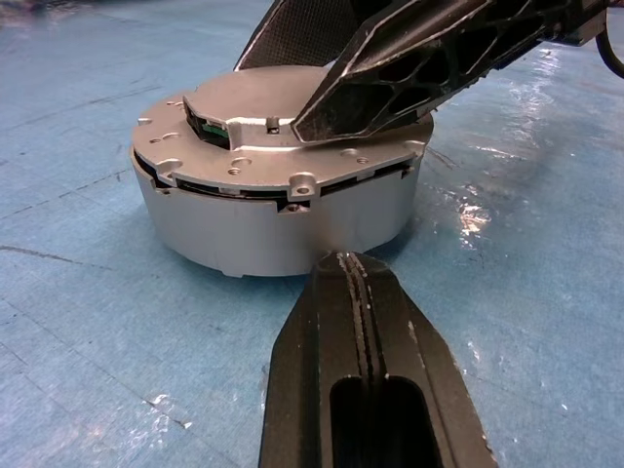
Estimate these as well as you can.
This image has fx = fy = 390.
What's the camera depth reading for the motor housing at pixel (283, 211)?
approximately 3.6 inches

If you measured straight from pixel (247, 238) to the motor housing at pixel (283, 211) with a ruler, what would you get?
approximately 0.5 inches

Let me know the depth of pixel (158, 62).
approximately 11.4 inches

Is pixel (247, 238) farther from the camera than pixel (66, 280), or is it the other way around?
pixel (66, 280)

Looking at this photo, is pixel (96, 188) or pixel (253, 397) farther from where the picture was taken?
pixel (96, 188)

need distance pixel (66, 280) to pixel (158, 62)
approximately 9.1 inches

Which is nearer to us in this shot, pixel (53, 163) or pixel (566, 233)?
pixel (566, 233)

